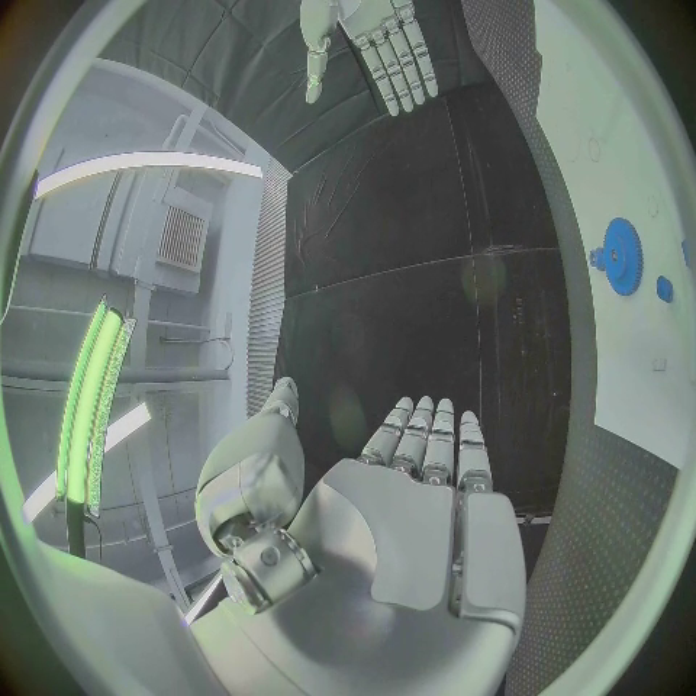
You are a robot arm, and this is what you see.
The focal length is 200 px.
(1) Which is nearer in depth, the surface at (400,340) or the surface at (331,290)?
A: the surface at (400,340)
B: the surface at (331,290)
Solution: A: the surface at (400,340)
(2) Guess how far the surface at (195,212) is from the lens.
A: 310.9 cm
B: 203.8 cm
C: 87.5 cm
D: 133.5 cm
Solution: D: 133.5 cm
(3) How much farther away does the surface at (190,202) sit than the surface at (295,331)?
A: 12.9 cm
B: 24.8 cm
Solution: B: 24.8 cm
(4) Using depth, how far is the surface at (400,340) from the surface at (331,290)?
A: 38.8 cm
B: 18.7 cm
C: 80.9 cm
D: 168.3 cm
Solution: A: 38.8 cm
